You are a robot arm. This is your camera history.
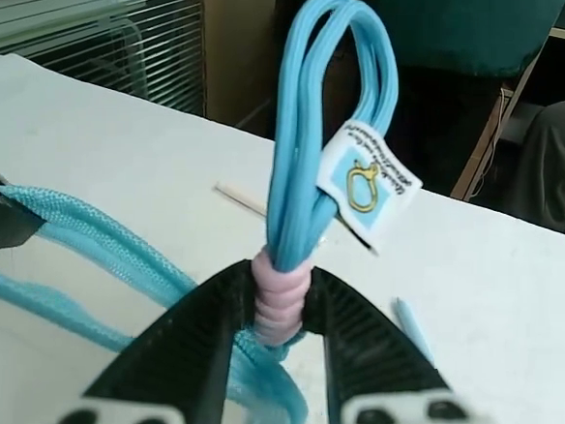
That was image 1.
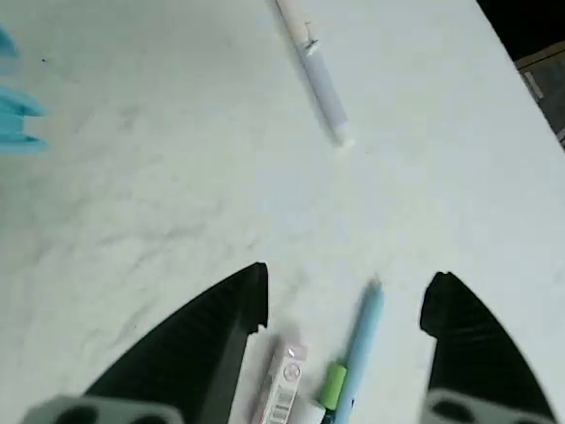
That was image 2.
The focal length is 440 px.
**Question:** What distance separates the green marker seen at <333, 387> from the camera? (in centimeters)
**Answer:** 29.1 centimetres

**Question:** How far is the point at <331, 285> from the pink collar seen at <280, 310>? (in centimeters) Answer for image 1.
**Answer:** 1.8 centimetres

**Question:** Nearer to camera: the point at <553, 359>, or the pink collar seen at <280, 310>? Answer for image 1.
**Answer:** the pink collar seen at <280, 310>

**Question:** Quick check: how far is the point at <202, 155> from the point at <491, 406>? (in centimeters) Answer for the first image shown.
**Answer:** 33.3 centimetres

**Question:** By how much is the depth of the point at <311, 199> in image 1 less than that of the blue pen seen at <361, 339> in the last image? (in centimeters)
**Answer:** 18.1 centimetres

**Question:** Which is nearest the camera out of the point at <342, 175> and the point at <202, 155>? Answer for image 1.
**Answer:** the point at <342, 175>

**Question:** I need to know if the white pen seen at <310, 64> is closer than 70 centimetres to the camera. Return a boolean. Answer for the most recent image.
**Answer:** true

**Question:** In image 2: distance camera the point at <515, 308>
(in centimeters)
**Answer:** 33.6 centimetres

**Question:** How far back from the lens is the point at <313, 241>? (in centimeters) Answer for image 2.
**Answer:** 29.8 centimetres

